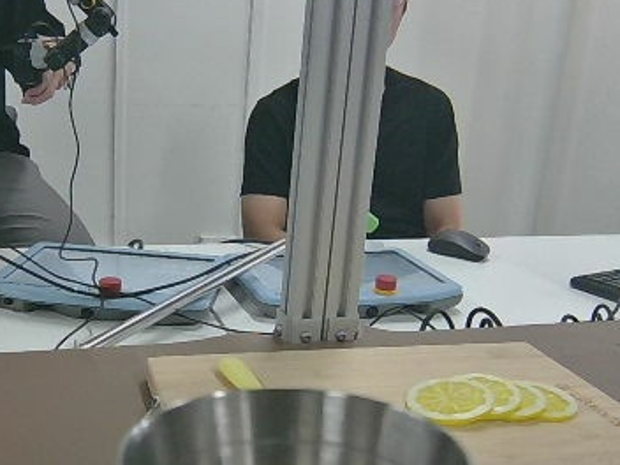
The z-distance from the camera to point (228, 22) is 256.2 centimeters.
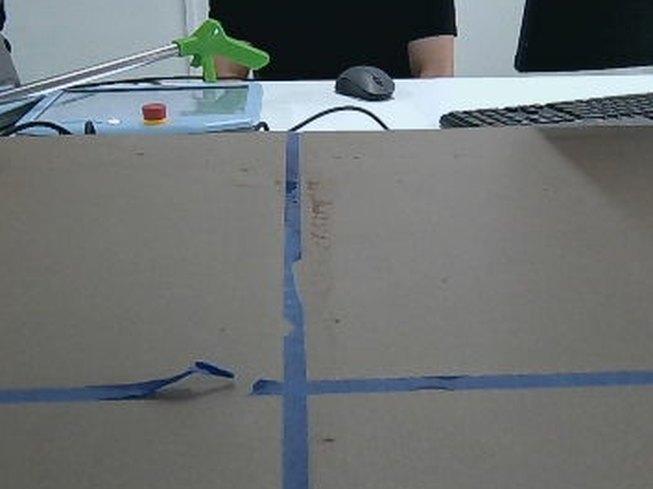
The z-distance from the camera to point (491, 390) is 35.8 centimeters.
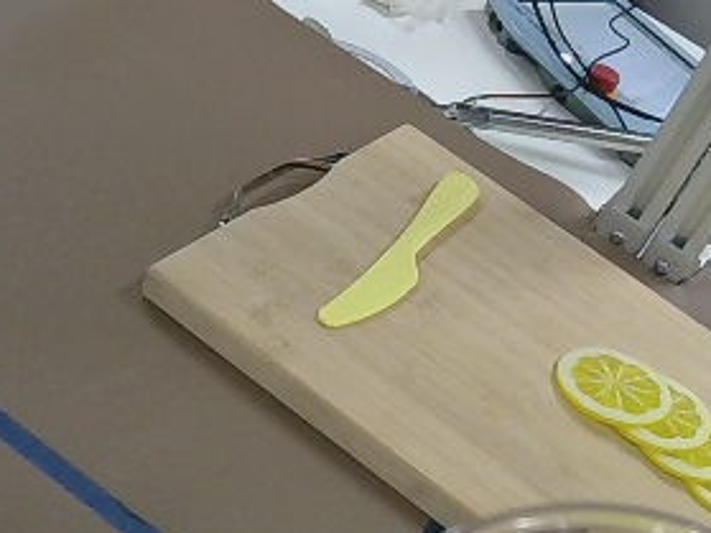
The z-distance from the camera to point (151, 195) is 60.3 centimeters.
